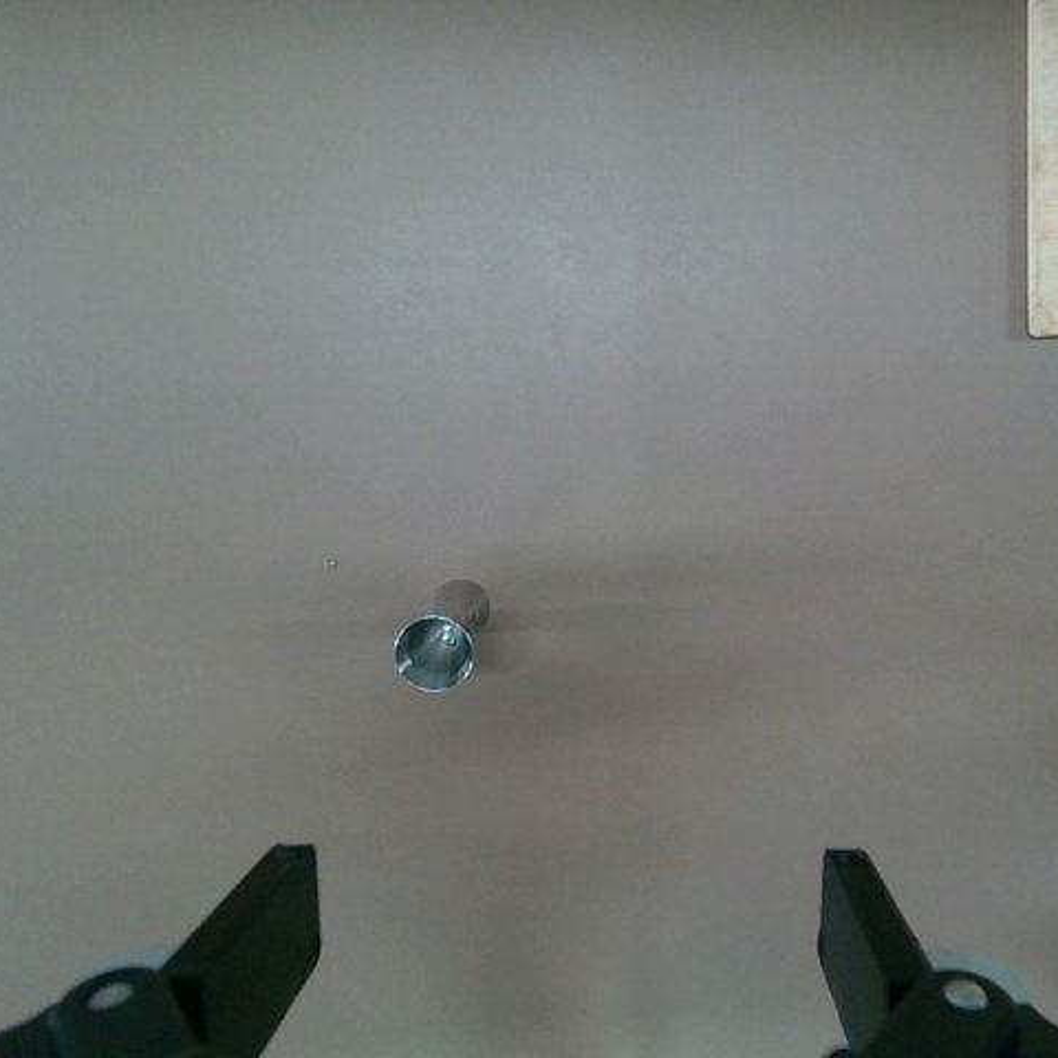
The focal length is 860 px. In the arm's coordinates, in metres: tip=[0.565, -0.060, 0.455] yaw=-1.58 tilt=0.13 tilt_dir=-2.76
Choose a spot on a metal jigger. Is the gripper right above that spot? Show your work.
Metal jigger: pixel (433, 644)
Spot straight below the gripper: (582, 493)
Error right in the picture: about -0.102 m
Error up in the picture: about -0.090 m
Picture right, in the arm's axes = (cos(yaw), sin(yaw)) = (cos(-1.58), sin(-1.58)) = (-0.009, -1.000)
Picture up, in the arm's axes = (-sin(yaw), cos(yaw)) = (1.000, -0.009)
Move = error right * picture right + error up * picture up = -0.102 * (-0.009, -1.000) + (-0.090) * (1.000, -0.009) = (-0.089, 0.103) m
Goal = tip + move = (0.565, -0.060) + (-0.089, 0.103) = (0.476, 0.043) m
Distance to move = sqrt((-0.089)^2 + 0.103^2) = 0.136 m
Lined up (within 0.02 m)? 0.136 >= 0.02, so no
